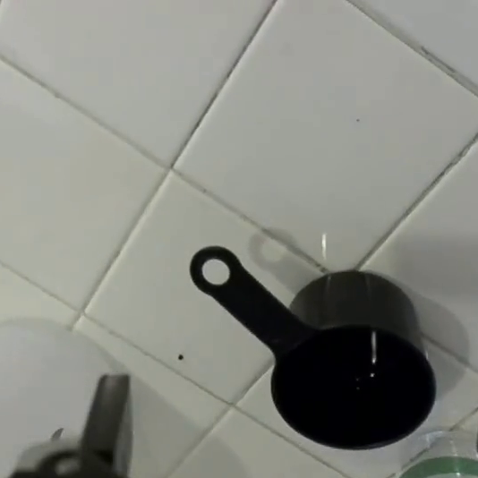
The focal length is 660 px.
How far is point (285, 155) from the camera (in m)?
0.33
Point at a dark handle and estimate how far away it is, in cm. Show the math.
Pixel: (242, 294)
Edges: (197, 253), (293, 346)
Size in the image = √((293 - 197)² + (346 - 253)²) = 134 px
True size ≈ 6.2 cm
Depth = focal length · true size / size in the image = 660 · 6.2 / 134 = 30.5 cm
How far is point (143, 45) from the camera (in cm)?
31.2
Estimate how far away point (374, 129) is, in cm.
30.9
